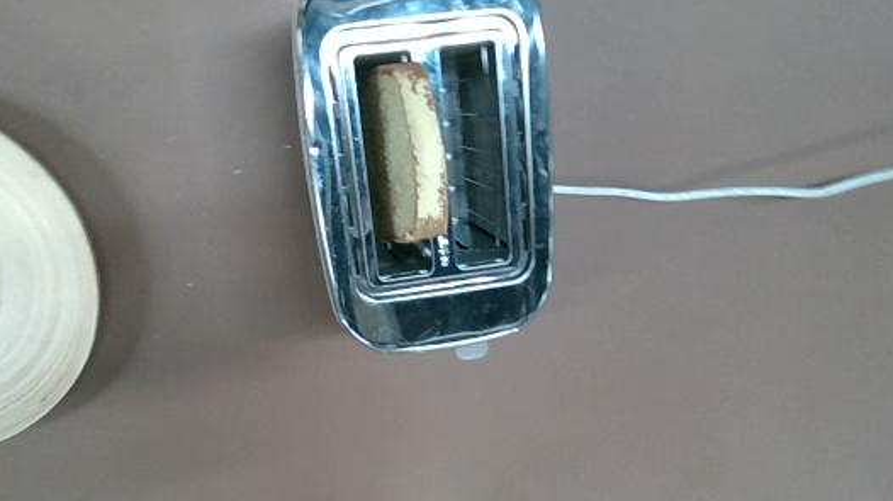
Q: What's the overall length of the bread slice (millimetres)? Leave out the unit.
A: 104
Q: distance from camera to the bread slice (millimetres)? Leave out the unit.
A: 372
